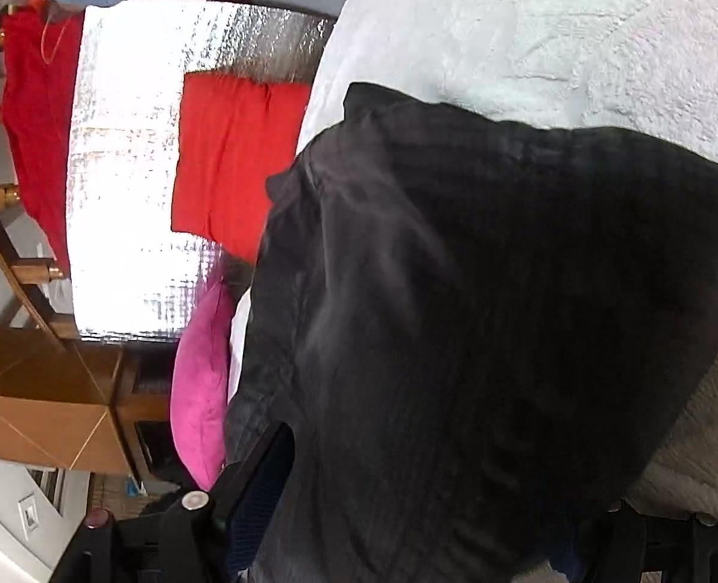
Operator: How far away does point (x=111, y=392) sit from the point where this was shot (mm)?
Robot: 888
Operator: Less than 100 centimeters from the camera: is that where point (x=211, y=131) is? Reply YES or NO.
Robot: YES
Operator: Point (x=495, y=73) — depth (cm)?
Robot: 13.3
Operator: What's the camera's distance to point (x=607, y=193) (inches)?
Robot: 3.1
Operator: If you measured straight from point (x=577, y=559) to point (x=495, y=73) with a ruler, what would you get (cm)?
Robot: 17.3
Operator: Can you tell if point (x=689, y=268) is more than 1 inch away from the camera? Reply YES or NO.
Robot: YES
